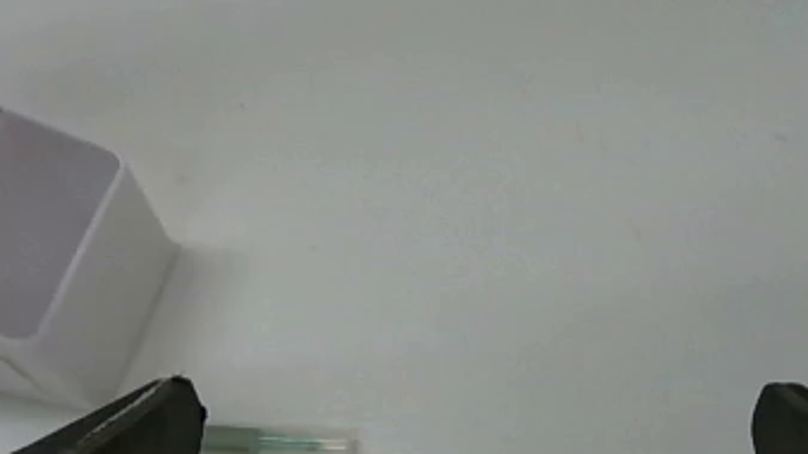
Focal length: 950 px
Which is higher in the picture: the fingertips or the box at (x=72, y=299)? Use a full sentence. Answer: In the picture, the box at (x=72, y=299) appears higher than the fingertips.
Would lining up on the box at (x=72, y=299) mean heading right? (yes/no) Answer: No.
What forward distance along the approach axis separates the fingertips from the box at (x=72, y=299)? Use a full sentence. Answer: The remaining forward travel before the fingers are even with the box at (x=72, y=299) is 6.0 inches.
